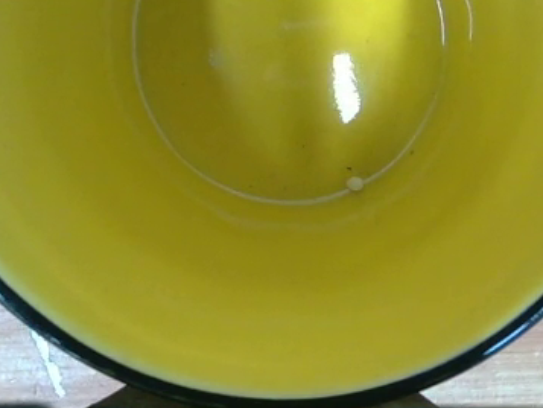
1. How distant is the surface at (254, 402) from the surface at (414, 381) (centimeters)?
approximately 2.1 centimeters
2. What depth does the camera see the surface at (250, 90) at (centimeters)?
approximately 14.8 centimeters
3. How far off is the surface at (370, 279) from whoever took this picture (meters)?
approximately 0.103 meters
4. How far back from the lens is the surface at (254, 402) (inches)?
approximately 2.9 inches
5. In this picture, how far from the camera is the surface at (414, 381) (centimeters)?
approximately 7.4 centimeters
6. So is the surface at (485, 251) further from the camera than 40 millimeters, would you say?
yes
